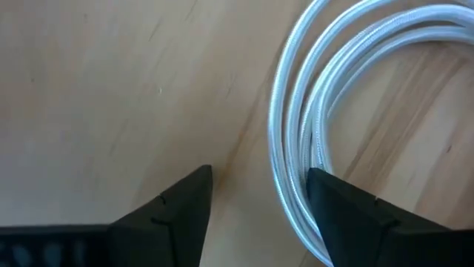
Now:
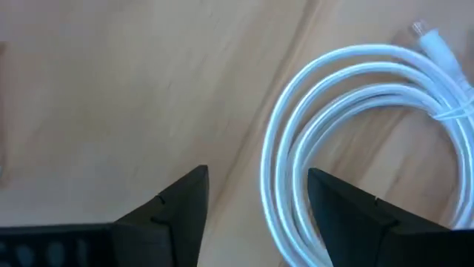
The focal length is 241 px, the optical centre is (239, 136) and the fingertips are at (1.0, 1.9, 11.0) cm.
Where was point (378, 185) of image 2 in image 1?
[424, 157]
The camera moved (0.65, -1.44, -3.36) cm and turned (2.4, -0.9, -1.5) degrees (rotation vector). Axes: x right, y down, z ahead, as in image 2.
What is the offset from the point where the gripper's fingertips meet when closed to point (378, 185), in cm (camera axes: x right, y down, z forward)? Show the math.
Match in image 1: (424, 157)
Lens distortion: small
With the camera's turn undone = (424, 157) rotated by (-2.4, 0.9, 1.5) degrees = (430, 173)
Shift in x = 430 - 378 = 52 px
Pixels from centre = 430 - 239 = 191 px
Depth = (focal length * move right - pixels from centre * move ahead) / shift = (241 * 0.65 - 191 * (-3.36)) / 52 = (156.65 - (-641.76)) / 52 = 798.41 / 52 = 15.4 cm
Right of the camera = (x - centre x) * depth / focal length = (378 - 239) * 15.4 / 241 = 8.9 cm
Down from the camera = (y - centre y) * depth / focal length = (185 - 136) * 15.4 / 241 = 3.1 cm
Offset = (right, down, depth) - fingertips = (8.9, 3.1, 15.4) - (1.0, 1.9, 11.0) = (7.9, 1.2, 4.4) cm
Between the fingers? no
